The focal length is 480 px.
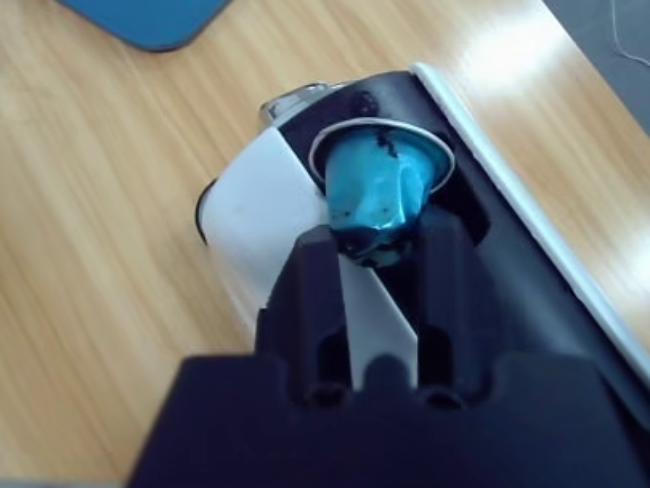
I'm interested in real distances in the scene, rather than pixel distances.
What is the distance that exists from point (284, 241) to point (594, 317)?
9.2 cm

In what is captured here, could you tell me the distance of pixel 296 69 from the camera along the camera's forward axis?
39.8cm

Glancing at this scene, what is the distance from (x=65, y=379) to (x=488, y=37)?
439 millimetres

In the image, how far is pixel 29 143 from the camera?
34.8 cm

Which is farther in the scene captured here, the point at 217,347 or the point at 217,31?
the point at 217,31

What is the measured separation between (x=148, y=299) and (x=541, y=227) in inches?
10.37

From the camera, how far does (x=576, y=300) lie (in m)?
0.13

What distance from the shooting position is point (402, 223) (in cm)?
10.3

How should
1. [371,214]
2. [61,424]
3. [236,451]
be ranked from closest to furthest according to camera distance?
[236,451], [371,214], [61,424]

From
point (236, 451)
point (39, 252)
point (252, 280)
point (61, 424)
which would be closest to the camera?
point (236, 451)

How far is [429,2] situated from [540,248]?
0.39 meters

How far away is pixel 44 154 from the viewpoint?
34.7cm

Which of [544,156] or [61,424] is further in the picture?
[544,156]

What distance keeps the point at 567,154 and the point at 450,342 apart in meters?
0.41

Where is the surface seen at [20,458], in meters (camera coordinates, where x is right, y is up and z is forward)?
(-0.172, -0.121, 0.290)

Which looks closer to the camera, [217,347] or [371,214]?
[371,214]

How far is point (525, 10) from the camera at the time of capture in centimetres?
46.0

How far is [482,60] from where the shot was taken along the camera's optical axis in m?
0.43

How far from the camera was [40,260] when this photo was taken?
1.067 ft

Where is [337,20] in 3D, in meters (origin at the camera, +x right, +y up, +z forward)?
(0.012, 0.196, 0.419)

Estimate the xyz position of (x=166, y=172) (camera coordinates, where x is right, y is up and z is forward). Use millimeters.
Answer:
(-112, 51, 355)

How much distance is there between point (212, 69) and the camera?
1.267ft

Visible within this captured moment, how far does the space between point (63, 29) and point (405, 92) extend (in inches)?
13.31
